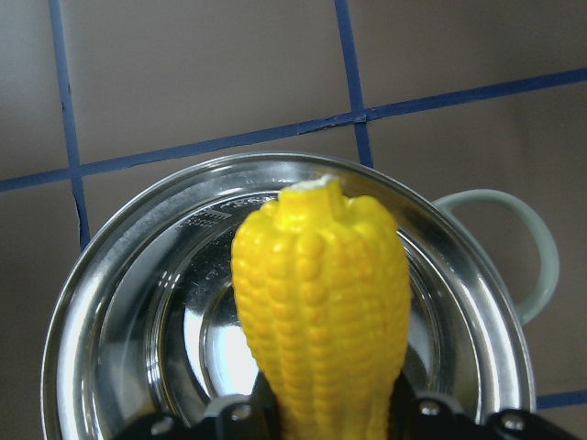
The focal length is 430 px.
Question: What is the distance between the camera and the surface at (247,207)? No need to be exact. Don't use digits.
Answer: Twenty-three centimetres

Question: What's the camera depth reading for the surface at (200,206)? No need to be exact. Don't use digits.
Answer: Twenty-three centimetres

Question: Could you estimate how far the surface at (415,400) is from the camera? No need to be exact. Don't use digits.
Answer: Twelve centimetres

